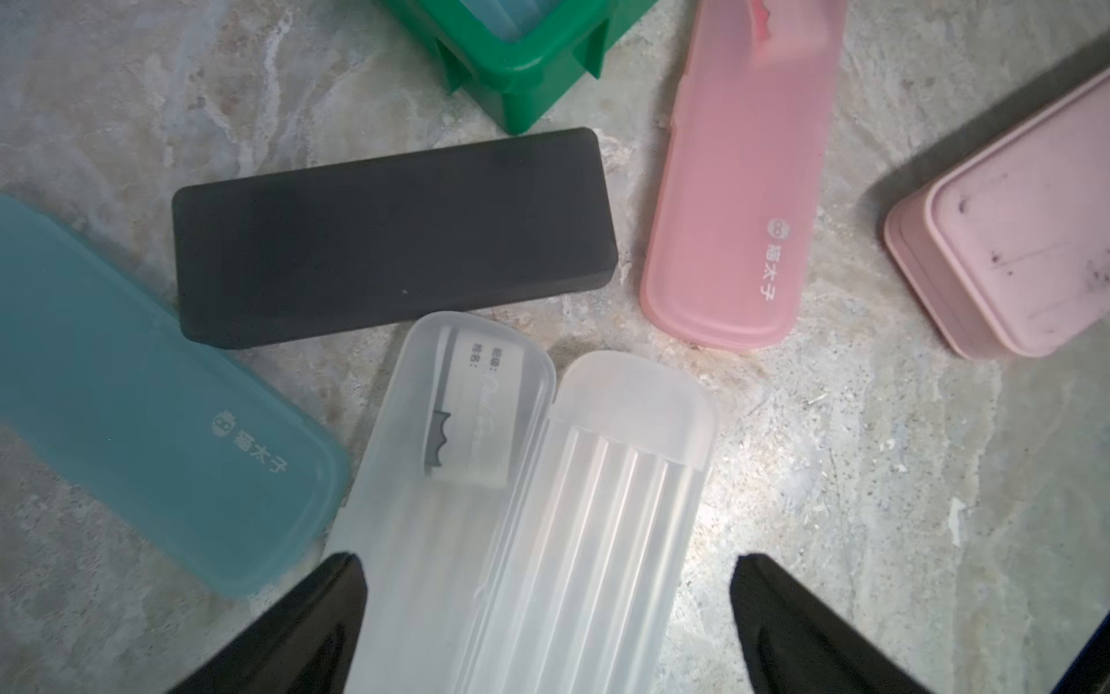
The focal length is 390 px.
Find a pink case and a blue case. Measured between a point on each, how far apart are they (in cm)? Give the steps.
Pink case: at (722, 283), depth ≈ 19.5 cm
Blue case: at (133, 406), depth ≈ 17.5 cm
Difference across the image ≈ 28.0 cm
Depth difference = 19.5 - 17.5 = 2.0 cm
Straight-line distance = sqrt(difference across the image^2 + depth difference^2) = sqrt(28.0^2 + 2.0^2) = 28.1 cm
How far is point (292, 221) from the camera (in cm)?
17.8
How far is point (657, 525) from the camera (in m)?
0.19
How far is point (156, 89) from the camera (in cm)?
20.5
